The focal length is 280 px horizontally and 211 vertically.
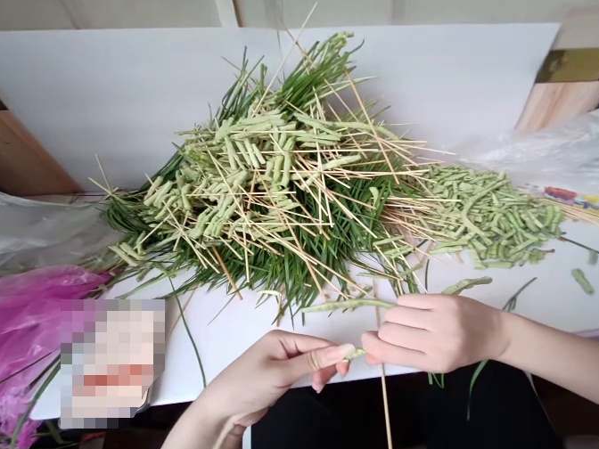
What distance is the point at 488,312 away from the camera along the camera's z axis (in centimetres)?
21.3

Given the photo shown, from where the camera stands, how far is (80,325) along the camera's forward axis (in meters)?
0.426

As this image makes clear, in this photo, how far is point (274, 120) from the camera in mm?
429

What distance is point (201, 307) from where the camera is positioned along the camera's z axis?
1.276ft

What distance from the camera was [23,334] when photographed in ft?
1.199

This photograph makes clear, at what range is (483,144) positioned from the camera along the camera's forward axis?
0.610 m

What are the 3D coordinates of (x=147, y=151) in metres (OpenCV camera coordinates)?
(-0.707, -0.450, 1.476)

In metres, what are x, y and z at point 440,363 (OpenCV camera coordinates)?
(0.100, 0.131, 0.183)

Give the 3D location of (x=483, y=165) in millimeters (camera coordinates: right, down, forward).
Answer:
(387, -164, 566)

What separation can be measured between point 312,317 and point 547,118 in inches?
30.85

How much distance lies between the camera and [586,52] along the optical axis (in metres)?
0.599

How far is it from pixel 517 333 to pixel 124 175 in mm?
1708

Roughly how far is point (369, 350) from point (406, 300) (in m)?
0.059

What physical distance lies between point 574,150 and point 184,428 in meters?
0.727

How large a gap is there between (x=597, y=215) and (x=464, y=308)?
522 millimetres

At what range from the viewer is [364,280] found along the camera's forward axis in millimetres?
394

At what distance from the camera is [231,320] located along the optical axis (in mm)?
365
